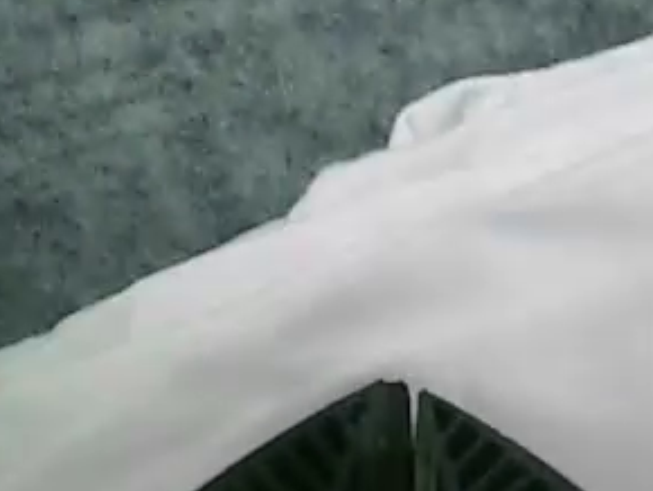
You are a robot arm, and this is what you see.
- Give me the range from the camera to the point at (x=100, y=397). [mm] Format: JSON
- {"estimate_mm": 142}
- How far is the point at (x=163, y=426) from the point at (x=158, y=176) (mm)? Format: JSON
- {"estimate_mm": 35}
- How far back from the lens is the point at (x=158, y=176) (mm)? Format: JSON
- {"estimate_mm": 151}
- dist the point at (x=138, y=417) to the point at (x=462, y=379) (mm)? Format: JSON
- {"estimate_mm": 45}
- Tell me the distance between the point at (x=158, y=77) and the point at (x=100, y=397). [mm] Format: JSON
- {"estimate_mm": 45}
- Can you tell how far the point at (x=278, y=170) is from the camera (mm)? Format: JSON
- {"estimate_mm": 151}
